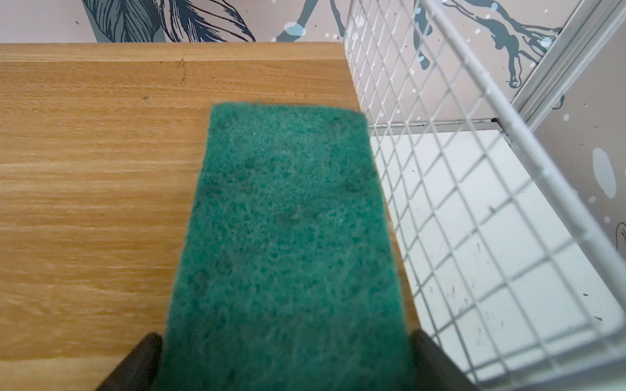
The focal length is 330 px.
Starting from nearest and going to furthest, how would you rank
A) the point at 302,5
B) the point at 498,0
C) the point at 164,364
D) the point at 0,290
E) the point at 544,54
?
the point at 164,364 → the point at 0,290 → the point at 302,5 → the point at 498,0 → the point at 544,54

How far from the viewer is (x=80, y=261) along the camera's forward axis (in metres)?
0.119

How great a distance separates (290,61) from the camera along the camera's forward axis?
0.196 meters

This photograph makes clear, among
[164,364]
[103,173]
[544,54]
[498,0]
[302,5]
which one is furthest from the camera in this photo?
[544,54]

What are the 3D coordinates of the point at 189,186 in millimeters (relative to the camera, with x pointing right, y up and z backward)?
(-55, 4, -140)

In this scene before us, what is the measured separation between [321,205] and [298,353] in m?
0.044

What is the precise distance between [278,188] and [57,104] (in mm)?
138

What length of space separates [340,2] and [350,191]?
36.3cm

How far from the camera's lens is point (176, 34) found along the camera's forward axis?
1.278 feet

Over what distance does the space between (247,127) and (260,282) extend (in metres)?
0.062

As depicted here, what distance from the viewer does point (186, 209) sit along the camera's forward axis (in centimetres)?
13.4

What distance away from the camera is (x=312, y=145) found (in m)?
0.131

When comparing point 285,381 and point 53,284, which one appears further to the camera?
point 53,284

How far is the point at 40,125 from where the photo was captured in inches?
5.96

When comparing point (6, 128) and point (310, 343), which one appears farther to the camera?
point (6, 128)

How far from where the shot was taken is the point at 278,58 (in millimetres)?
197

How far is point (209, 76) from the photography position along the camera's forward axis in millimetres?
182

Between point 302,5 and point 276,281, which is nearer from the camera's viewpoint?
point 276,281

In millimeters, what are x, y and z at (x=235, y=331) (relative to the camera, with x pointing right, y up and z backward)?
(-22, -35, -92)

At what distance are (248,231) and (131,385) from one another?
48 millimetres

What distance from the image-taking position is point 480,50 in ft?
1.613

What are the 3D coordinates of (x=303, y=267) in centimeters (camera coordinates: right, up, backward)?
(-0.3, -2.0, -10.4)

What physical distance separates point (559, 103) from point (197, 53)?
0.576 metres
